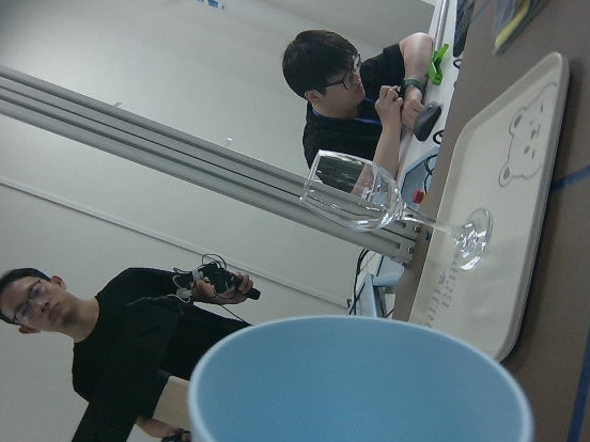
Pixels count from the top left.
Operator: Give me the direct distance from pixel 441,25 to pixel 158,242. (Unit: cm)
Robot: 174.3cm
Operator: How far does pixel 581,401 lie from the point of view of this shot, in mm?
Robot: 318mm
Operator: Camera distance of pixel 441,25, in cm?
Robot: 145.4cm
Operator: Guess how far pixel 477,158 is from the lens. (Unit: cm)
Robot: 62.3cm
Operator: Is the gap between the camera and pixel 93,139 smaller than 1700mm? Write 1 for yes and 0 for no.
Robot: 1
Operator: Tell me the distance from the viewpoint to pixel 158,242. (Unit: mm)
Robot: 2579mm
